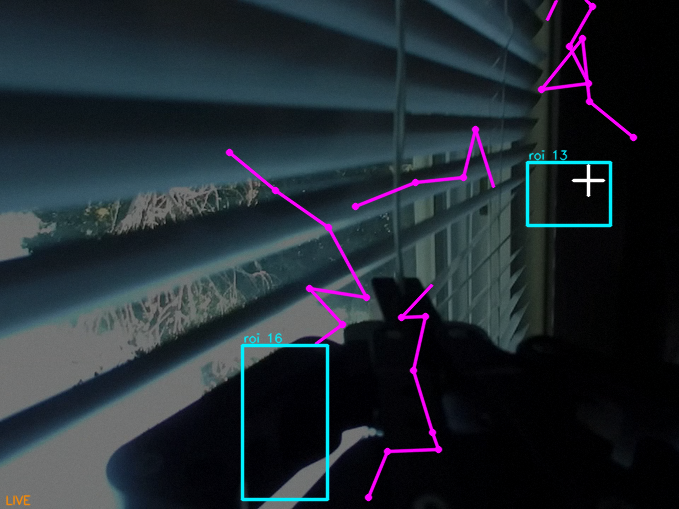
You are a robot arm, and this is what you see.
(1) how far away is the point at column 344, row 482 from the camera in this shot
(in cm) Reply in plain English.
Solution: Close to 8.4 cm.
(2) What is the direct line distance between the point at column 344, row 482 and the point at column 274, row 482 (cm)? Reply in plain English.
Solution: About 2.9 cm apart.
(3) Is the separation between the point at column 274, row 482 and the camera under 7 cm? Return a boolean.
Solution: false
